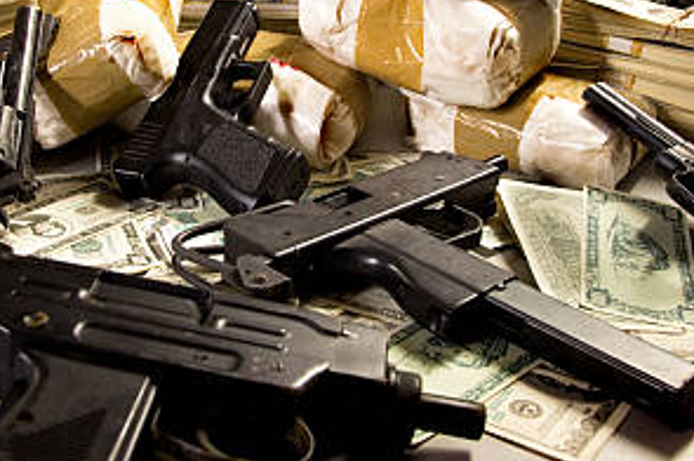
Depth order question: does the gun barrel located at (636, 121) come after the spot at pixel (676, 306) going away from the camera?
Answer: yes
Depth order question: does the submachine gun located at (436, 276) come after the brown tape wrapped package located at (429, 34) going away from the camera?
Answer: no
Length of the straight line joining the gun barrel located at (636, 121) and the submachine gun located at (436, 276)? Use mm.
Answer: approximately 221 mm
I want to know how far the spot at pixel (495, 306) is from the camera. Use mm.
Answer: approximately 503 mm
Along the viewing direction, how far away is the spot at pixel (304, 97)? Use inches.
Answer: approximately 28.1 in
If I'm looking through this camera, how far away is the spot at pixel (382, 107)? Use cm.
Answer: approximately 78.2 cm
